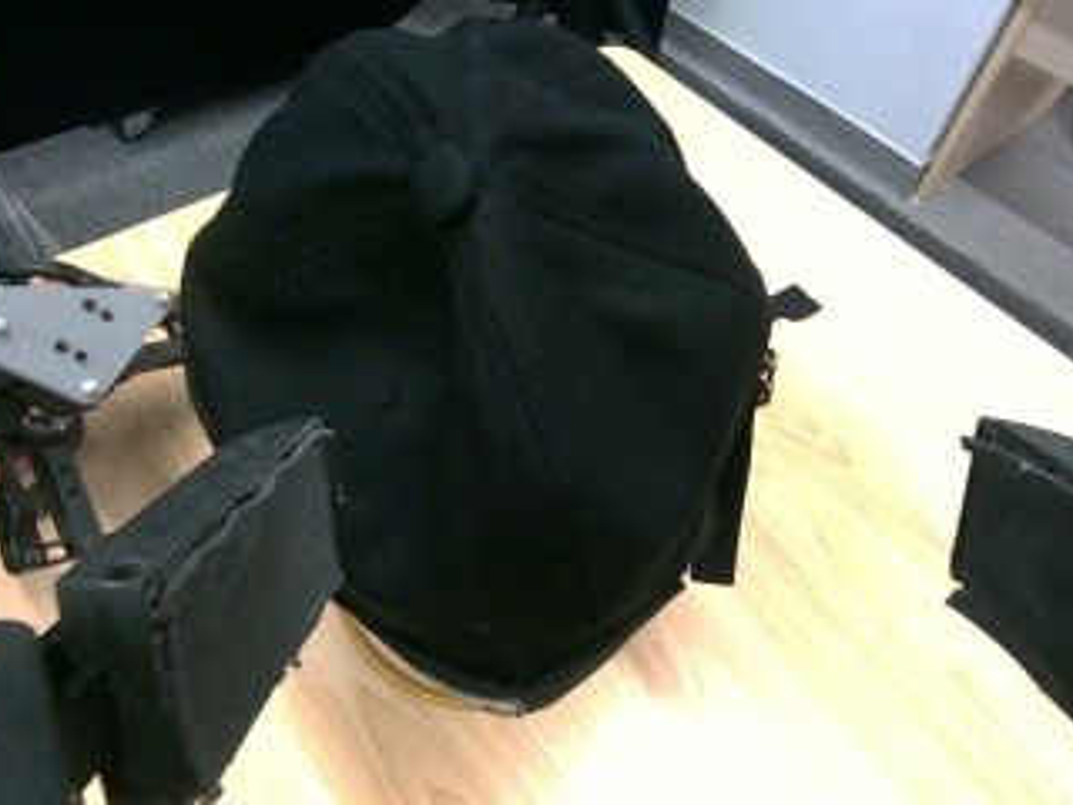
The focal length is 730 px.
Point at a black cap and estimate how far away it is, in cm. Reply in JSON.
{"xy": [471, 280], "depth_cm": 15.5}
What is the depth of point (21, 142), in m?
1.26
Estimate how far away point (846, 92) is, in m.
1.52
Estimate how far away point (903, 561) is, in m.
0.39
